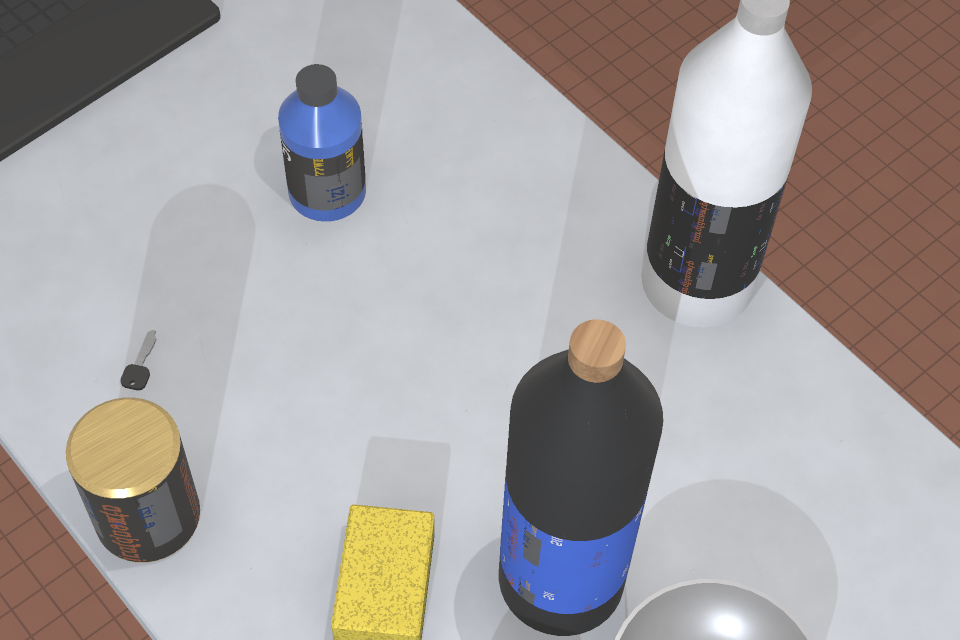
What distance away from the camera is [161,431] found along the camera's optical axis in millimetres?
1049

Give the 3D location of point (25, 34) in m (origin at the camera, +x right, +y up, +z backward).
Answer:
(-0.384, 0.241, -1.358)

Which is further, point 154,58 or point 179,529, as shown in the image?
point 154,58

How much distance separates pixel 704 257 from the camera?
115.2cm

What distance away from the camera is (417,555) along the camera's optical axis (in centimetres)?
108.8

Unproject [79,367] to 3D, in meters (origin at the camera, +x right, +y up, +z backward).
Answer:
(-0.299, -0.036, -1.200)

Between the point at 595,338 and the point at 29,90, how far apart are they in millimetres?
670

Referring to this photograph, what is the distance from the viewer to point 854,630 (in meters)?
1.10

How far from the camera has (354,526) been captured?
3.605ft

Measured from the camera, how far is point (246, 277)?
4.089ft

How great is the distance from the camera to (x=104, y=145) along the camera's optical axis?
131.3cm

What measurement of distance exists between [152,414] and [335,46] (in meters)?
0.45

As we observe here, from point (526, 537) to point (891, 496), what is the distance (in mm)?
316

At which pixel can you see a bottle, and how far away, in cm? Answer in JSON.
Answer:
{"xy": [576, 482], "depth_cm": 89.9}

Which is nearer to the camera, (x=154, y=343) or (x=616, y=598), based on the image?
(x=616, y=598)

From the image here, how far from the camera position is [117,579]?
111.1 centimetres

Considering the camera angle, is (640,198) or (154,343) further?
(640,198)

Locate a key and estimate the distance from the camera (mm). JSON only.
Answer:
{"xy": [138, 369], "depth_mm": 1197}

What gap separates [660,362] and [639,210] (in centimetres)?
14.2
